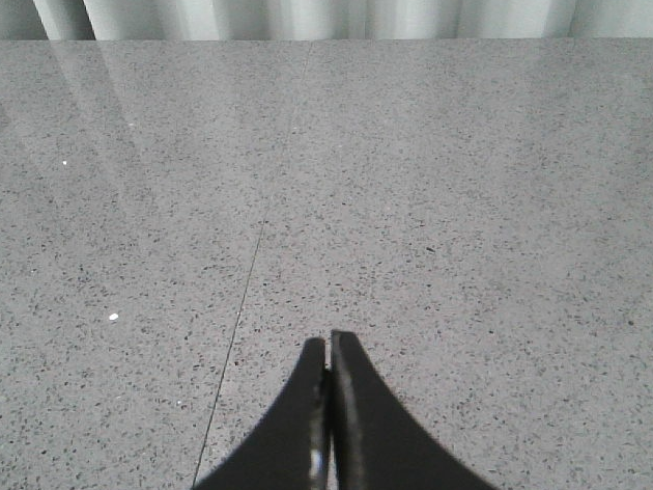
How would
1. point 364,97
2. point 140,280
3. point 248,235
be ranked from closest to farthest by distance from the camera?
point 140,280, point 248,235, point 364,97

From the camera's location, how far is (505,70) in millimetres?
549

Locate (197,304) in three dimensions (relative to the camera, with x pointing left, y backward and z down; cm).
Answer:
(8.3, -33.0, 3.8)

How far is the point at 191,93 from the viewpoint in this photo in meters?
0.534

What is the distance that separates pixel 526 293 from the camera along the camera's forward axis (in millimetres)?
328

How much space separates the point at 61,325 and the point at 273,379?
0.142 metres

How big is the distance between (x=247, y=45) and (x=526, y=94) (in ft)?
1.075

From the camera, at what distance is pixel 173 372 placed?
0.295 metres

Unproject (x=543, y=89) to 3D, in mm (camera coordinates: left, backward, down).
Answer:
(-218, -515, -156)

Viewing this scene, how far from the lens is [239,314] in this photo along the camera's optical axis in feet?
1.060

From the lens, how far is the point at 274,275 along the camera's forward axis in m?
0.345

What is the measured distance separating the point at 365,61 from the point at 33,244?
38.6cm

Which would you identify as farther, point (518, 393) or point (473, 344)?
point (473, 344)

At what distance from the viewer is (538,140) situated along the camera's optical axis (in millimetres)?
451

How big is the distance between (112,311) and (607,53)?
568 millimetres

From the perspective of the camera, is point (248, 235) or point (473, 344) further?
point (248, 235)

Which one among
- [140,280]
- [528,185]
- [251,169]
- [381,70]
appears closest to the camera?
[140,280]

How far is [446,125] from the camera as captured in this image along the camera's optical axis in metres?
0.475

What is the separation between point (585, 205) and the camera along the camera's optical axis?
1.272 feet

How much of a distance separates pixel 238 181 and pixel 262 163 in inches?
1.19

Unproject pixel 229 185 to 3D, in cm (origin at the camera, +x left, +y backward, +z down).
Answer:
(8.0, -42.0, -4.9)

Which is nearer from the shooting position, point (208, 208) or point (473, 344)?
point (473, 344)

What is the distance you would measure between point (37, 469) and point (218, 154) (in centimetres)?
27.8
